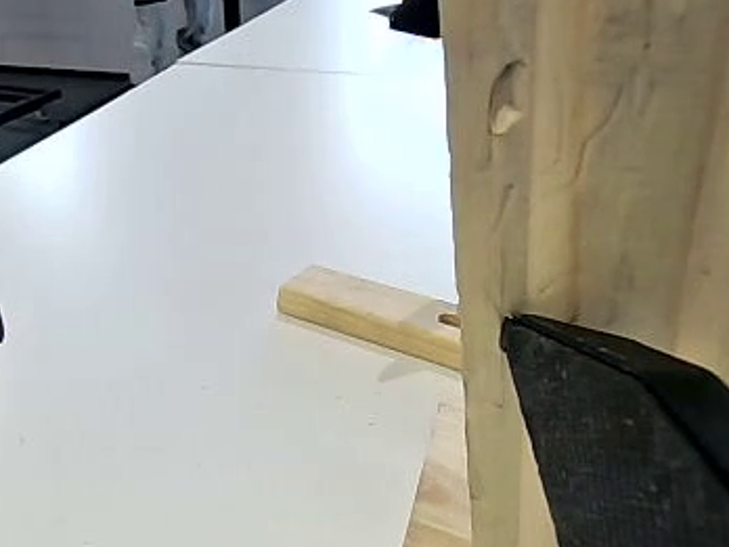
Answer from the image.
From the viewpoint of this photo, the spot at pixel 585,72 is 95 mm away.
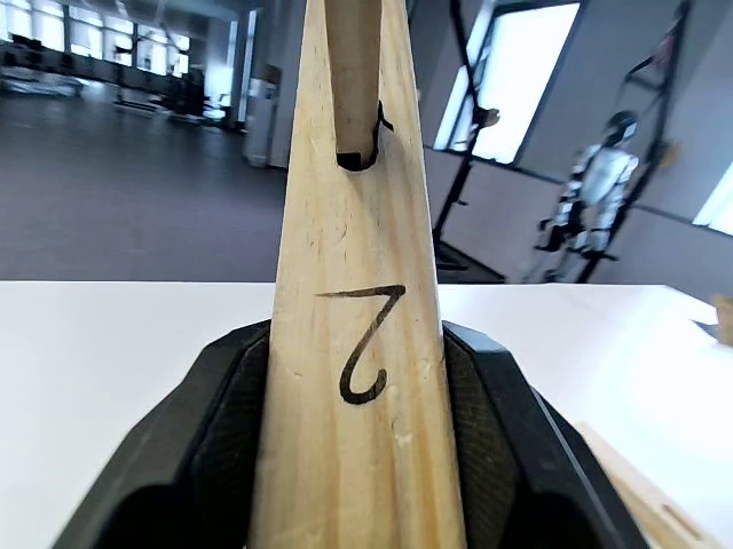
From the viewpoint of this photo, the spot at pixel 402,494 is 66 mm away.
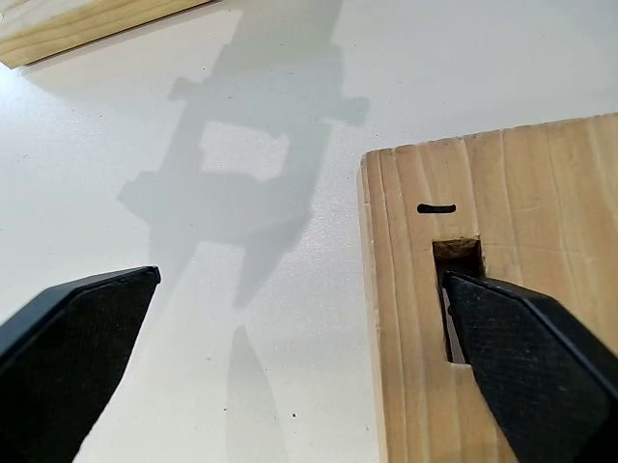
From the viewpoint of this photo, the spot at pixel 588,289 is 91 mm away.
